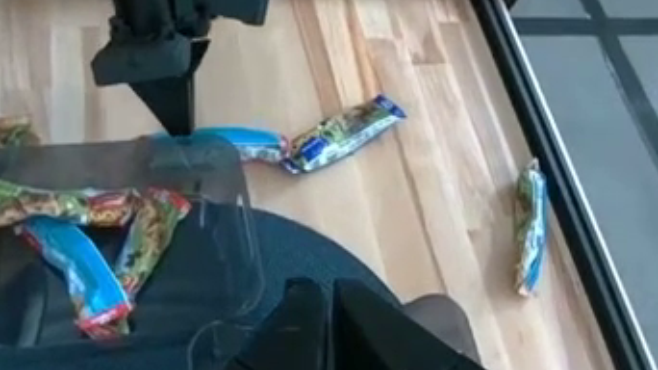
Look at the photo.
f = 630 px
Estimate how far from the lens the spot at pixel (x=605, y=309) is. Use m. Tell me briefly.
Answer: 0.56 metres, roughly.
how far apart the spot at pixel (x=651, y=118) and the spot at pixel (x=595, y=207)
Use m. Answer in a sentence.
Answer: I'd say 0.42 metres.
Camera-to-spot at pixel (x=651, y=118) range, in m? Answer in a sentence.
Answer: I'd say 1.96 metres.
